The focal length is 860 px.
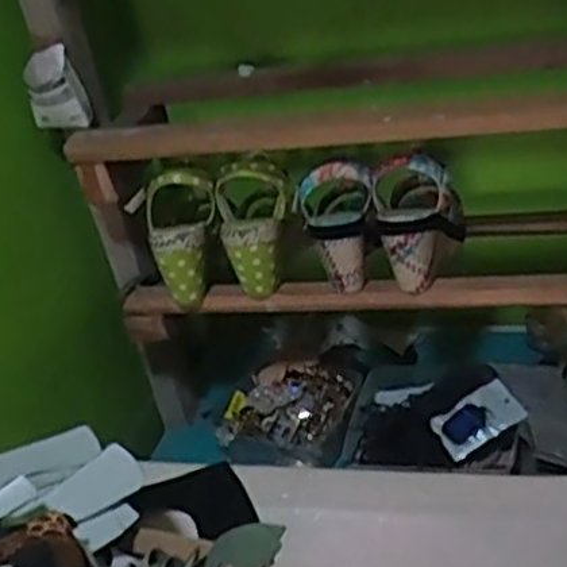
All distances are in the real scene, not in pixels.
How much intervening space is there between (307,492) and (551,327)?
0.516 m

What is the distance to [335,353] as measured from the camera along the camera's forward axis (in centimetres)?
128.2

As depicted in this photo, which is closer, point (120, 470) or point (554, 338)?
point (120, 470)

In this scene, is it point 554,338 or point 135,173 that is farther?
point 554,338

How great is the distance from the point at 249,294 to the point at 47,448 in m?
0.286

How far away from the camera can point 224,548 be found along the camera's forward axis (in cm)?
62.9

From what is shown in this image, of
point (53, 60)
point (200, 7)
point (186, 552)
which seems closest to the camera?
point (186, 552)

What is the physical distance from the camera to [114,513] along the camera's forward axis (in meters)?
0.689

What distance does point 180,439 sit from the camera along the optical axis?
3.901ft

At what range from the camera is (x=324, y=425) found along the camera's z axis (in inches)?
41.23

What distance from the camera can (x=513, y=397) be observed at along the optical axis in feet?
3.219

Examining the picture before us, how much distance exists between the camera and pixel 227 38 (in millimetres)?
1228

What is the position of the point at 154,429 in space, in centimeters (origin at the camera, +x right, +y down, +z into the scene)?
(-17.5, 19.9, 116.1)

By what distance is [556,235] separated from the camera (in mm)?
1032

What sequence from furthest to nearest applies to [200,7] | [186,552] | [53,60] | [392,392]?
[200,7] > [392,392] > [53,60] > [186,552]

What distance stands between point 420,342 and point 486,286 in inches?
15.39

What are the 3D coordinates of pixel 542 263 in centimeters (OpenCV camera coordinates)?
(33.1, -2.5, 108.4)

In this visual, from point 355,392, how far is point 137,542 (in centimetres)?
46.6

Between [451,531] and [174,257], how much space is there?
0.414 meters

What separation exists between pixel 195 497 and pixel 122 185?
13.73 inches

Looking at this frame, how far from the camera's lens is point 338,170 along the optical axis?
0.889m

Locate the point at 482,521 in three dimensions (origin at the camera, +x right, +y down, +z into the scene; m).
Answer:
(0.179, 0.214, 0.751)
